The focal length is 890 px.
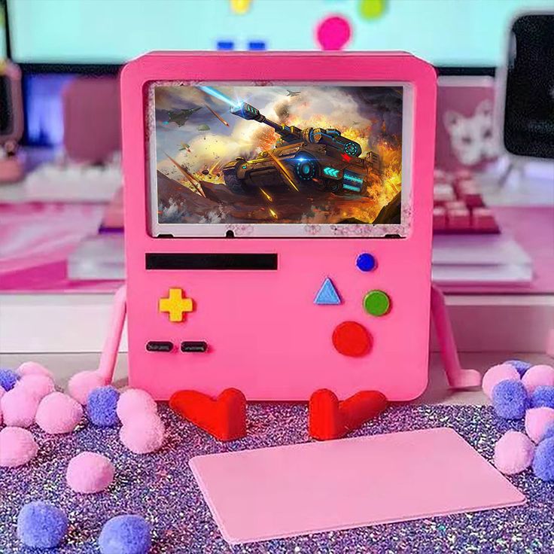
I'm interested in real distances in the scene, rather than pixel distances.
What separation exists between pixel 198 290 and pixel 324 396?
132 mm

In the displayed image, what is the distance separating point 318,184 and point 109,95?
0.23 meters

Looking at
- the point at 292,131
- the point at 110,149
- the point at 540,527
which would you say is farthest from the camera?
the point at 110,149

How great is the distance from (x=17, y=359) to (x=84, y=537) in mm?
333

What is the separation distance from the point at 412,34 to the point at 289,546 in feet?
1.60

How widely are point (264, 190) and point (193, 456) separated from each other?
21 centimetres

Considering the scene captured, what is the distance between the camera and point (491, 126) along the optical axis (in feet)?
2.72

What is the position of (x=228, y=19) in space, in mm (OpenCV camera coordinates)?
(-44, -232, 803)

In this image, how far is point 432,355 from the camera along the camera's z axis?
2.75 ft

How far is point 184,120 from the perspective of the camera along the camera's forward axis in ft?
2.28

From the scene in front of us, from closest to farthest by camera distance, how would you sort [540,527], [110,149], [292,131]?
[540,527] → [292,131] → [110,149]

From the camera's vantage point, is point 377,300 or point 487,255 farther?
point 487,255

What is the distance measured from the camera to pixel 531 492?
591 millimetres

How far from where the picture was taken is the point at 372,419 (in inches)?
27.7

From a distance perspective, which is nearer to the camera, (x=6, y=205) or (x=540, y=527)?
(x=540, y=527)

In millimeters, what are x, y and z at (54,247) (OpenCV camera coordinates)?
(-213, -28, 854)

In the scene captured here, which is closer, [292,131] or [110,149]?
[292,131]

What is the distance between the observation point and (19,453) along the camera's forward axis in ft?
2.04

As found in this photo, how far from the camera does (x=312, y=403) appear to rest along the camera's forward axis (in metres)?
0.68

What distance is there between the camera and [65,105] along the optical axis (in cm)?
80

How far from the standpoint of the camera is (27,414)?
686 mm

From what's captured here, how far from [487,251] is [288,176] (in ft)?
0.82

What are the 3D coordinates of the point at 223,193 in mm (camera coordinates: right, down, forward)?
(-42, -66, 705)
